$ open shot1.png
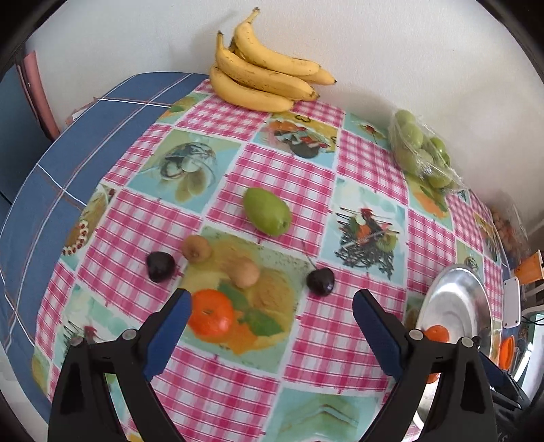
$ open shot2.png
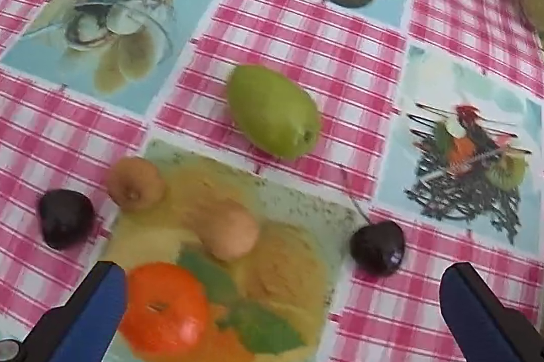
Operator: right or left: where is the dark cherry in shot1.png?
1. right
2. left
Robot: 2.
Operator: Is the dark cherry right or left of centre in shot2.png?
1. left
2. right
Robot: 1.
